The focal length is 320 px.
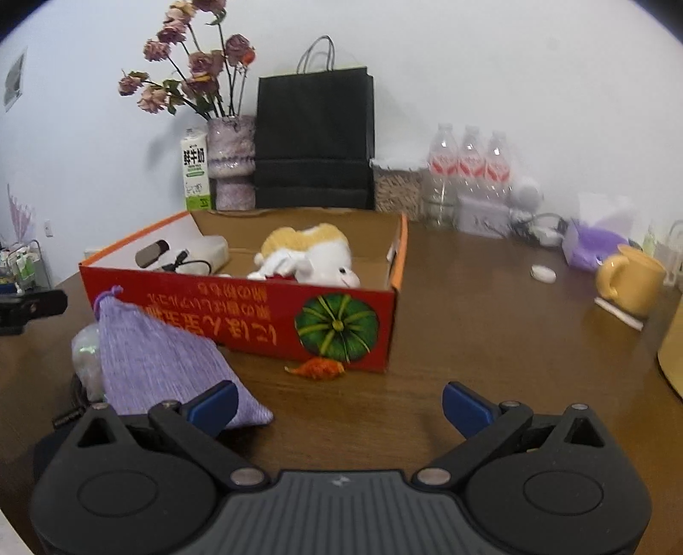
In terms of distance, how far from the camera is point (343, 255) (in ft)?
1.089

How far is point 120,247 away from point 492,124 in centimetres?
75.1

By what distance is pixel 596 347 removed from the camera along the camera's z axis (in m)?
0.259

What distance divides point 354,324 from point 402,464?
0.098 metres

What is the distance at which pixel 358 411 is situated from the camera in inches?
8.15

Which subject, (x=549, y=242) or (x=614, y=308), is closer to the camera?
(x=614, y=308)

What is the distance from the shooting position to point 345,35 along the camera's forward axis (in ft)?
1.779

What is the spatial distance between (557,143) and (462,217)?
343mm

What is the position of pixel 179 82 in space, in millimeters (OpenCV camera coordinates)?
(-406, -561, 561)

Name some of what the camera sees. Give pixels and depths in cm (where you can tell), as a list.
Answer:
- yellow mug [632, 284]
- brown table [491, 325]: 29.8 cm
- red cardboard box [256, 316]: 23.0 cm
- purple cloth pouch [158, 367]: 17.1 cm
- small white cap [543, 273]: 40.3 cm

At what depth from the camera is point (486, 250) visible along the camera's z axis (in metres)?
0.498

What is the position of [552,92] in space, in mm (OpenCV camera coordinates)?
(489, -504, 489)

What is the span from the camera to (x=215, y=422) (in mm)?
107

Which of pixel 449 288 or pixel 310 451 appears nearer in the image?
pixel 310 451

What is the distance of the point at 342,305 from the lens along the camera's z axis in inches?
8.32

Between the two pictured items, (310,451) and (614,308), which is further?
(614,308)

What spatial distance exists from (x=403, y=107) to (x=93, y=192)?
116.2 cm

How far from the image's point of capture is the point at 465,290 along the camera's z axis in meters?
0.367
